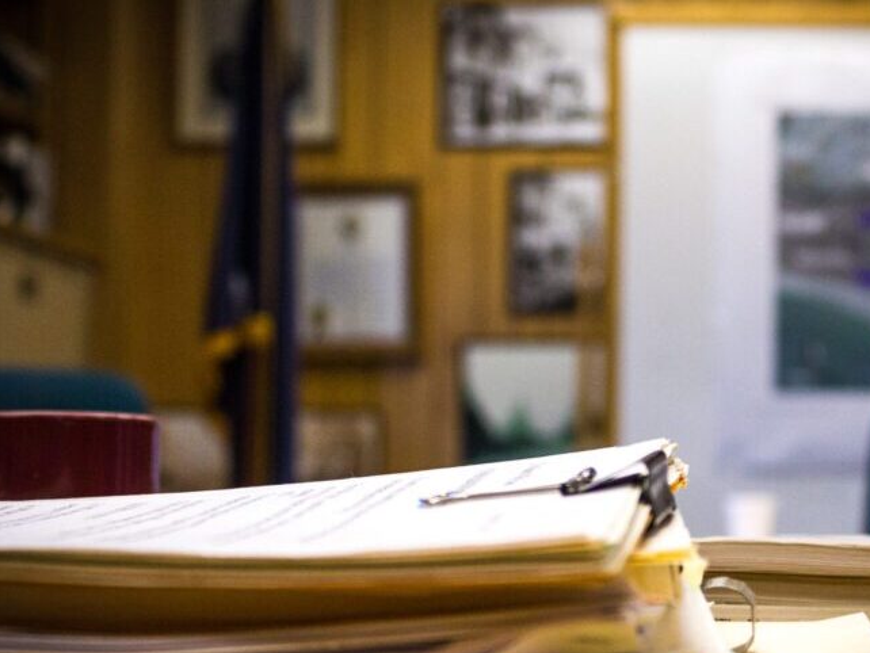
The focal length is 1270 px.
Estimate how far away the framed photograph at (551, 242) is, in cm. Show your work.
Edge pixels: (557, 168), (557, 316)
Physical size ~ 38.8 cm
Size in the image = 316 - 168 = 148 px
Distance = focal length * physical size / size in the image = 1270 * 38.8 / 148 = 332.9 cm
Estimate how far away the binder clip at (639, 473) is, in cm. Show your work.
Edge pixels: (419, 506), (676, 452)
Physical size ~ 8.1 cm
Size in the image = sqrt((676 - 419)**2 + (506 - 452)**2) = 263 px
Distance = focal length * physical size / size in the image = 1270 * 8.1 / 263 = 39.1 cm
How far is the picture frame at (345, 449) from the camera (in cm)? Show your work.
Edge pixels: (297, 444), (383, 444)
Physical size ~ 22.4 cm
Size in the image = 383 - 297 = 86 px
Distance = focal length * physical size / size in the image = 1270 * 22.4 / 86 = 330.8 cm
